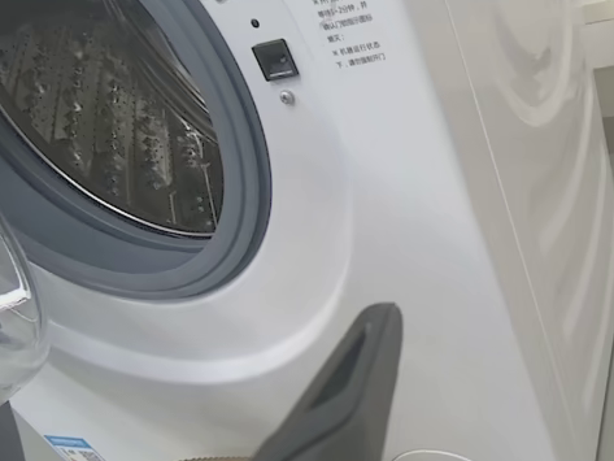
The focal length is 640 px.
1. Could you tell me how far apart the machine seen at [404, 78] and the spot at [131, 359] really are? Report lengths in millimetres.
421 mm
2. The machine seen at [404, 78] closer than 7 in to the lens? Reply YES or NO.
NO
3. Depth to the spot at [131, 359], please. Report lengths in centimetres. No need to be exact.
66 cm
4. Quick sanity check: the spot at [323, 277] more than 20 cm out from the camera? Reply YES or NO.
YES
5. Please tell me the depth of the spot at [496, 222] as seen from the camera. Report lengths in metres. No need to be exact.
0.41 m
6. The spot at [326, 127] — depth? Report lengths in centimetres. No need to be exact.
42 cm
